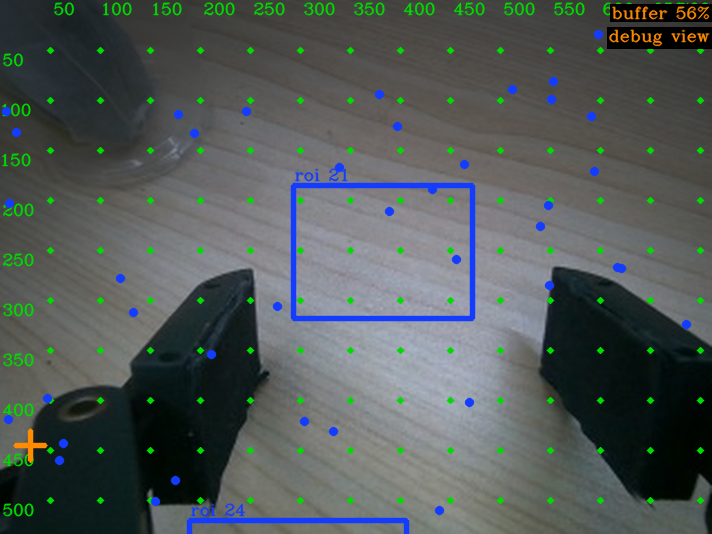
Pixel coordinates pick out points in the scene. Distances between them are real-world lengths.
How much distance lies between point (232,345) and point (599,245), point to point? Roughly 95 mm
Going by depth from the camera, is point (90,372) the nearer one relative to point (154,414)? Nope
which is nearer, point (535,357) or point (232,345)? Point (232,345)
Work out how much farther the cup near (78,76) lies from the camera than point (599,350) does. Roughly 34 mm
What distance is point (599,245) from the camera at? Roughly 122 mm
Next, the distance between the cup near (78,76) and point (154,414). Roughly 85 mm
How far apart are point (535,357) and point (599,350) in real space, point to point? Roughly 34 mm
